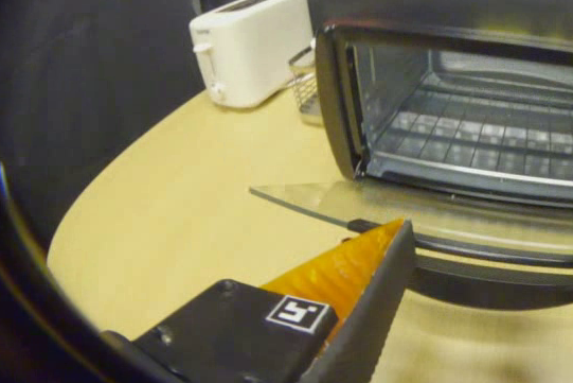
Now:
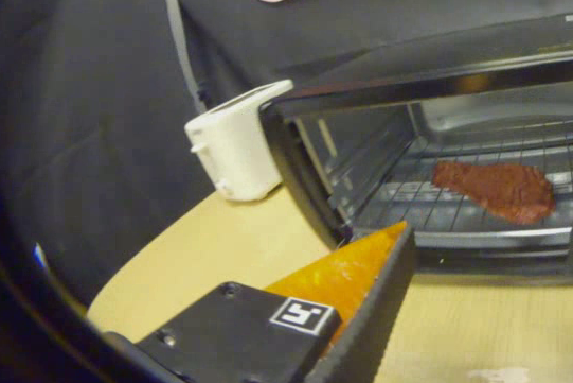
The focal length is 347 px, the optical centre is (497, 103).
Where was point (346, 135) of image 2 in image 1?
[385, 64]
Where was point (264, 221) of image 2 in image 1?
[257, 133]
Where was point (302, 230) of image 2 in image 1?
[303, 148]
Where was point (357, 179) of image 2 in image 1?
[383, 107]
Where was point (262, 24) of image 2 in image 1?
out of view
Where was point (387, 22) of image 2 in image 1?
out of view
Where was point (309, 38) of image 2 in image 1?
out of view
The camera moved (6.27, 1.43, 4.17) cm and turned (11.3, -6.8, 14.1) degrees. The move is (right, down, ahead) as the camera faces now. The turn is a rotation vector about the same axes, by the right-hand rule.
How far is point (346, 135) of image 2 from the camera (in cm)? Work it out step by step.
In image 1: (385, 64)
Lens distortion: too large to triangulate
Estimated depth ≈ 29.2 cm
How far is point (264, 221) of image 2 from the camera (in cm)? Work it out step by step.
In image 1: (257, 133)
Lens distortion: too large to triangulate
Estimated depth ≈ 38.4 cm
